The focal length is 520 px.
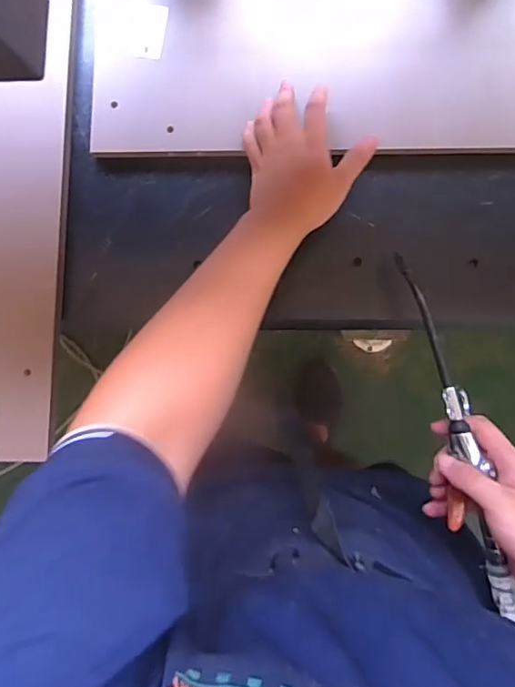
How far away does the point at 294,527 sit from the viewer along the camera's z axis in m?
0.526

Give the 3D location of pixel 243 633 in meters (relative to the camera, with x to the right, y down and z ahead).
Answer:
(-0.007, 0.150, 0.314)

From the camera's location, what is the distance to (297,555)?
47.5cm

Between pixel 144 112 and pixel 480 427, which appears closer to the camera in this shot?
pixel 480 427

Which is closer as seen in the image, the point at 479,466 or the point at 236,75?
the point at 479,466

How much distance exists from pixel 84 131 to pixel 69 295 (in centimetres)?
18.4

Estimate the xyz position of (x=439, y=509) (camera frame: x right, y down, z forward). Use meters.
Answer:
(0.165, 0.144, 0.504)

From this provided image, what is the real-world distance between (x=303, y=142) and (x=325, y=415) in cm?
95.1

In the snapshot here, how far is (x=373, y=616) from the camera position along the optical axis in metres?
0.349

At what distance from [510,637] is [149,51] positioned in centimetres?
59.3

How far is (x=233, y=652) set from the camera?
28.9 cm

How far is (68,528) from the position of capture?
0.288m

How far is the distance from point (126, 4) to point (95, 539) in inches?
21.18

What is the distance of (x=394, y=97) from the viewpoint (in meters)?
0.523

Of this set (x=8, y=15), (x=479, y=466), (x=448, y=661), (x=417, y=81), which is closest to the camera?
(x=8, y=15)

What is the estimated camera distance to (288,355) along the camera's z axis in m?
1.287

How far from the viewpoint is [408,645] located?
323 mm

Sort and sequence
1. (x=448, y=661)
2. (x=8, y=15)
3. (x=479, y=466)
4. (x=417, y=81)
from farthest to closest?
(x=417, y=81) > (x=479, y=466) > (x=448, y=661) > (x=8, y=15)

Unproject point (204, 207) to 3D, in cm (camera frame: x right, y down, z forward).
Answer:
(-5.8, -15.2, 55.8)

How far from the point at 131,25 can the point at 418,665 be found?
607 millimetres

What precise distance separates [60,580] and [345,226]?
42.2 cm

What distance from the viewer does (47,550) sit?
10.95 inches

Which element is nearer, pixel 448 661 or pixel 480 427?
pixel 448 661
